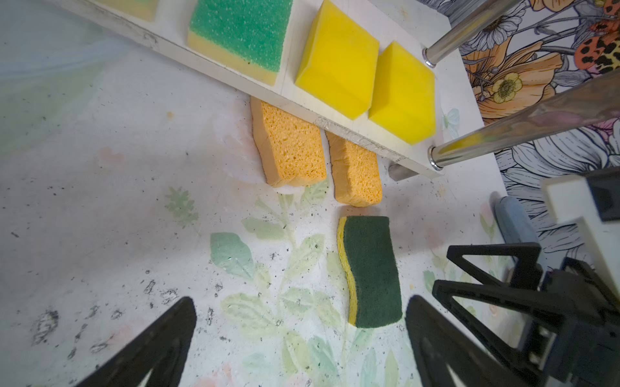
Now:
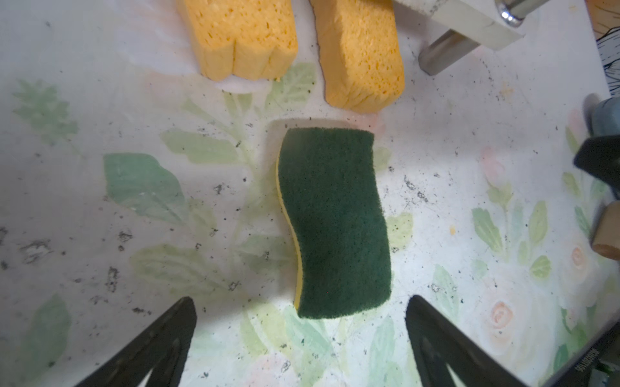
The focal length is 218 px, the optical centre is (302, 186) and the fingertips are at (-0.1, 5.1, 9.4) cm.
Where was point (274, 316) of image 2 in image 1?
[302, 345]
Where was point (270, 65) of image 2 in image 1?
[308, 182]
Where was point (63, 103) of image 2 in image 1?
[191, 201]
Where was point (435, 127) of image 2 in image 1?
[399, 214]
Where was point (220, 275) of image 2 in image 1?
[271, 315]
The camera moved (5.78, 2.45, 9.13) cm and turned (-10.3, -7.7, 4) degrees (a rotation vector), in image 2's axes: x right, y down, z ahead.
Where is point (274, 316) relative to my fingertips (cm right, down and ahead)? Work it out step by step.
Match in image 1: (302, 345)
Lens distortion: small
Corrected for the turn = (302, 345) rotated by (10.3, 7.7, -4) degrees = (339, 292)
Shift in x = 339 - 274 = 65 px
Pixels from centre = 339 - 302 = 37 px
Depth = (focal length * move right - pixels from centre * move ahead) / shift = (218 * 5.78 - 37 * 9.13) / 65 = (1260.04 - 337.81) / 65 = 922.23 / 65 = 14.2 cm
Right of the camera: about -1.8 cm
Down from the camera: about 7.9 cm
From the fingertips = (right, down, depth) - fingertips = (-1.8, 7.9, 14.2) - (-0.1, 5.1, 9.4) = (-1.7, 2.8, 4.8) cm
Between the fingers? no
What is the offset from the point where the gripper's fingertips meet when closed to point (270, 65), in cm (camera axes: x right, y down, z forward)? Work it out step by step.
Match in image 1: (308, 182)
Lens distortion: small, but non-square pixels can throw off triangulation
Depth by eye: about 14.1 cm
Right of the camera: about -2.1 cm
Down from the camera: about -7.3 cm
From the fingertips = (right, down, depth) - fingertips = (-2.1, -7.3, 14.1) - (-0.1, 5.1, 9.4) = (-2.0, -12.4, 4.7) cm
Between the fingers? no
